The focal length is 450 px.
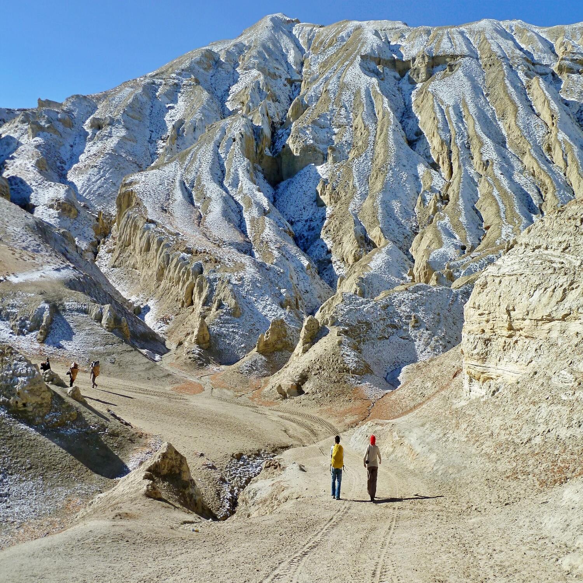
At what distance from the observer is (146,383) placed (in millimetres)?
25500

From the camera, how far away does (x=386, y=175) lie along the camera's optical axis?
63.9 metres

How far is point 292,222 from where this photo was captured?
65562mm

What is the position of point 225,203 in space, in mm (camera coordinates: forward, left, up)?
(58750, 8547, 11370)

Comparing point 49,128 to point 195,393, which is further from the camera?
point 49,128

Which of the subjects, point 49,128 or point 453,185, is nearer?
point 453,185

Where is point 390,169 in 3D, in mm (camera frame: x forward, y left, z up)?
(64812, -14212, 17439)

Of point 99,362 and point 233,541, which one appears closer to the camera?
point 233,541

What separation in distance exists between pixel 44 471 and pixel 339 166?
211ft

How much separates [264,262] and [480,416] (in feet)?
129

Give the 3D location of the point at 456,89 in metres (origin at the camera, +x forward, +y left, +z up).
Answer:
(77.81, -28.28, 34.69)

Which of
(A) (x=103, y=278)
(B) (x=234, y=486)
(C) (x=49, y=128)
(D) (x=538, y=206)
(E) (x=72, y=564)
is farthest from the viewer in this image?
(C) (x=49, y=128)

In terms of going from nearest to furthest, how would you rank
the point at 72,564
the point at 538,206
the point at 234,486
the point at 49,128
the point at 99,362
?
the point at 72,564 → the point at 234,486 → the point at 99,362 → the point at 538,206 → the point at 49,128

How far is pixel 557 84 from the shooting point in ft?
252

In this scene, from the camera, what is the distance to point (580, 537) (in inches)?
217

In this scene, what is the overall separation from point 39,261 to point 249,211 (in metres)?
30.6

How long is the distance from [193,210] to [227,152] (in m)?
16.7

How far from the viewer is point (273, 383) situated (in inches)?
1045

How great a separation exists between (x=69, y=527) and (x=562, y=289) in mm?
12366

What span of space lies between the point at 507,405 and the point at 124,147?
7823 cm

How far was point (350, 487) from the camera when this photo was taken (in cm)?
1079

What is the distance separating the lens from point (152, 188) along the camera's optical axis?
59938 millimetres

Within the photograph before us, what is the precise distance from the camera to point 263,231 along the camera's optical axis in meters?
55.0
